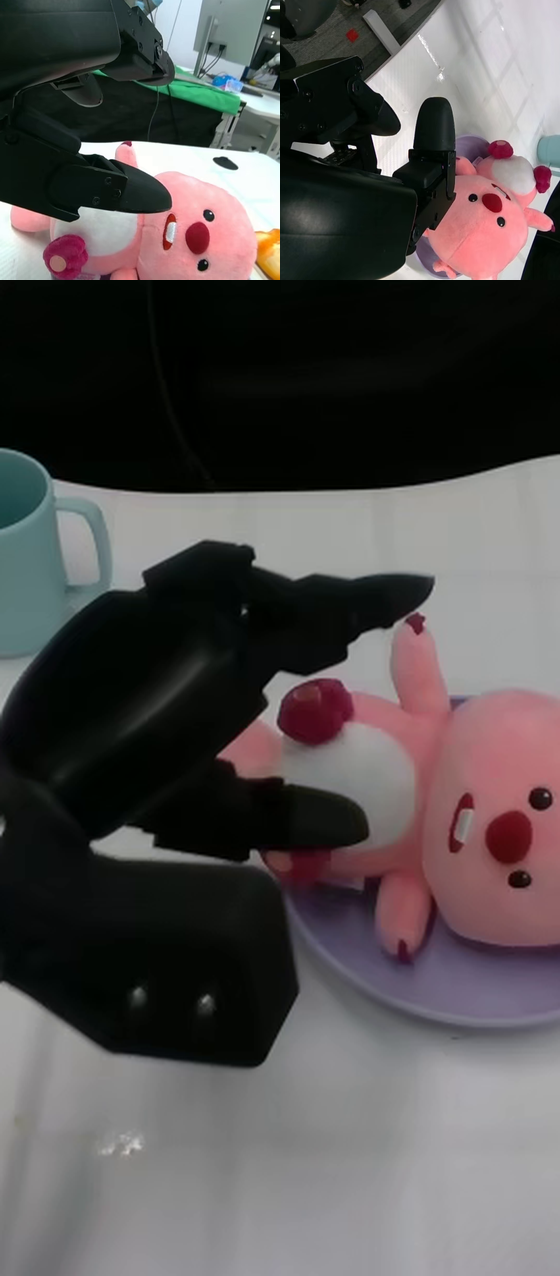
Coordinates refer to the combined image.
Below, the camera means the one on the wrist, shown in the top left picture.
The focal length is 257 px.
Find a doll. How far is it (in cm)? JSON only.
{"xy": [199, 234], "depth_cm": 20.0}
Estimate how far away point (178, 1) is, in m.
2.028
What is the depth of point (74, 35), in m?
0.071
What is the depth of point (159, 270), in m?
0.197
